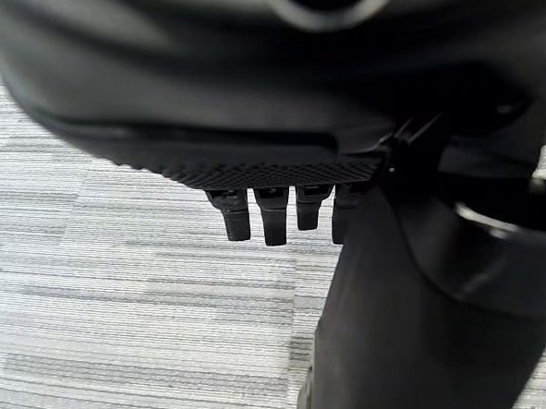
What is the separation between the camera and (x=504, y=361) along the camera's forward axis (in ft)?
0.20

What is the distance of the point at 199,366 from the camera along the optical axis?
43.7 cm

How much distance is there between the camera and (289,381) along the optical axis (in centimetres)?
41.9

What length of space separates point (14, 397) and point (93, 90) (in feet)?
2.06

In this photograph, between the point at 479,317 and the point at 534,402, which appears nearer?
the point at 479,317

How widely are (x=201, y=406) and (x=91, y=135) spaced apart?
0.48m

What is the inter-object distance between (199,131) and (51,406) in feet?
1.95

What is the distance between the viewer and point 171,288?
0.47 meters

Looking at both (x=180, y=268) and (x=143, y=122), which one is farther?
(x=180, y=268)

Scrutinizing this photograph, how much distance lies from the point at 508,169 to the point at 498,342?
0.04 meters

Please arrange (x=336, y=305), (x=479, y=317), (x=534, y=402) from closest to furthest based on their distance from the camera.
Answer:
1. (x=479, y=317)
2. (x=336, y=305)
3. (x=534, y=402)

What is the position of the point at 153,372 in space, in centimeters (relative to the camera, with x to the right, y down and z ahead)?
(-18.4, 26.1, 44.0)

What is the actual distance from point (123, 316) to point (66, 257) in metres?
0.15

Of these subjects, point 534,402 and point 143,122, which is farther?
point 534,402

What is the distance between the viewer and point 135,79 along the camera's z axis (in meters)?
0.06

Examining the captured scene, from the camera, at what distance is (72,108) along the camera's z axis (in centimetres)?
5.9

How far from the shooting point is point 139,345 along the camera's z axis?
1.484ft

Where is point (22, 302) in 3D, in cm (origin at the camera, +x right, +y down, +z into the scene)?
(-41.7, 16.4, 48.5)

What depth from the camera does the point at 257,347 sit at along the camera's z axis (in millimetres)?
434

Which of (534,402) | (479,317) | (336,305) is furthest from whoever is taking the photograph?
(534,402)

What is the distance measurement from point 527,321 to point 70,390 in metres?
0.59

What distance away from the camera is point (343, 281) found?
8.5cm

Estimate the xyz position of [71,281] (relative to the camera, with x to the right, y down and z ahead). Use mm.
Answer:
(-338, 129, 489)
